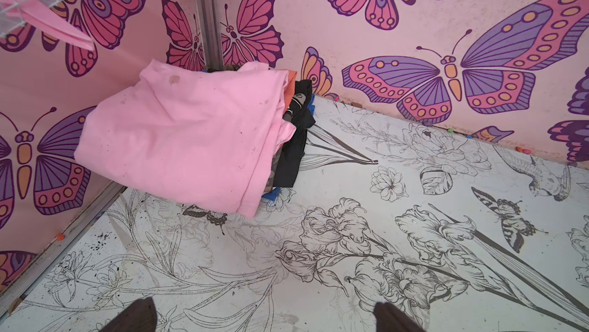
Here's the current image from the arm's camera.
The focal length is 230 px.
[request] Current distance from fingertips to the dark garment located at (291,154)?
a: 124 mm
b: 266 mm
c: 571 mm
d: 58 mm
[reply] b: 266 mm
